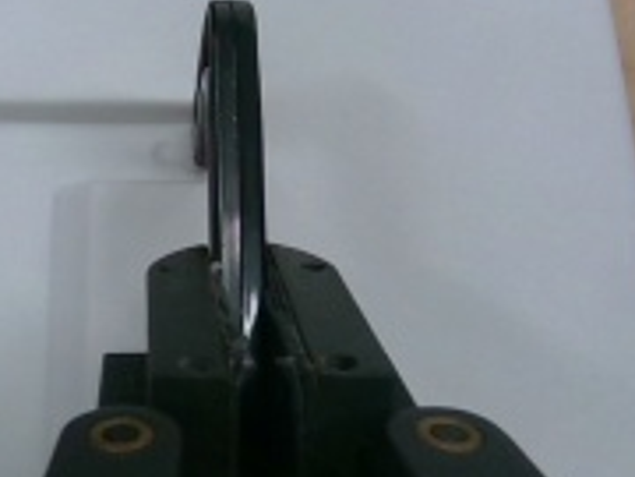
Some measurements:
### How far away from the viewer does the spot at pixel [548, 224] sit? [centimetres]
17.1 cm.

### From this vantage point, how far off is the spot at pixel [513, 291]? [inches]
Roughly 6.4 in.

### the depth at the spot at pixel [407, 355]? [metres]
0.151 m.

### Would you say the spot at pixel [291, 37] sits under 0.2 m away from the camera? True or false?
true

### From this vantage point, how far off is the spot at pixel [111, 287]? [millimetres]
149 mm from the camera.

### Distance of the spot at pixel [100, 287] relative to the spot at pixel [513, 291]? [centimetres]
Looks like 8.2 cm.

